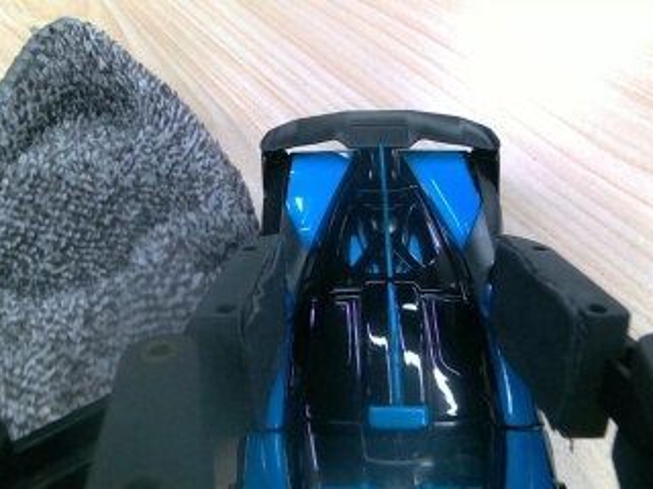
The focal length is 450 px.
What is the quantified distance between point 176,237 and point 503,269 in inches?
3.23

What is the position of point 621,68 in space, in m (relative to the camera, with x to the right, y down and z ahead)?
(0.132, -0.079, 0.190)

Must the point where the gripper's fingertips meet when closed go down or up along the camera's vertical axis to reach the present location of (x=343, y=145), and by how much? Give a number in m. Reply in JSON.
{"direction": "up", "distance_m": 0.036}

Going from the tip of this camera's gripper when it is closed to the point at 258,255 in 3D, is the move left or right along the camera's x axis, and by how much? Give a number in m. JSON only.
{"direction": "left", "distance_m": 0.028}

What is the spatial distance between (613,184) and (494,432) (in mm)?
115

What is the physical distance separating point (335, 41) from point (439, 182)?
0.13 metres

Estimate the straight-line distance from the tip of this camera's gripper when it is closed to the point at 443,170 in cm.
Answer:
3.0

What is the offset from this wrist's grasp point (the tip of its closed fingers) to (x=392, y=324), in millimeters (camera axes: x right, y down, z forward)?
(0, 11, -15)

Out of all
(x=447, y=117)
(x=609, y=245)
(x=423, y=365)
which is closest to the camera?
(x=423, y=365)

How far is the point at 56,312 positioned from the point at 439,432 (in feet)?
0.31

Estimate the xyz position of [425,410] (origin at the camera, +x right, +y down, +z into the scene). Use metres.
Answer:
(0.020, 0.033, 0.087)

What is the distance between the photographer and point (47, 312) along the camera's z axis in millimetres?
112

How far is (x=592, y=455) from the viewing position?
0.352 ft

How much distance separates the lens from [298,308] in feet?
0.31

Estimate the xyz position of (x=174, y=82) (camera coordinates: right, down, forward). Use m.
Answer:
(-0.068, -0.073, 0.202)

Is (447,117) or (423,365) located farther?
(447,117)

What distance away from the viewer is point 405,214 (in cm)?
9.9

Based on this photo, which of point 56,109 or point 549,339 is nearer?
point 549,339

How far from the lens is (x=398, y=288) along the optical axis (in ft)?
0.33

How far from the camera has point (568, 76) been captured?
7.42 inches

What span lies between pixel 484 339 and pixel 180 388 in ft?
0.19

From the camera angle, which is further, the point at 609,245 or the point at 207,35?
the point at 207,35

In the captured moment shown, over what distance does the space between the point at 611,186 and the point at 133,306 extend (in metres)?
0.16

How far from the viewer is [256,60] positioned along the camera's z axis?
0.21 meters

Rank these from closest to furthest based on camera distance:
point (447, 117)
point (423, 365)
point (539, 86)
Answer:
point (423, 365) < point (447, 117) < point (539, 86)

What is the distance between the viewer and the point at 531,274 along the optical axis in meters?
0.07

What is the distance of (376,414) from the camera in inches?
3.44
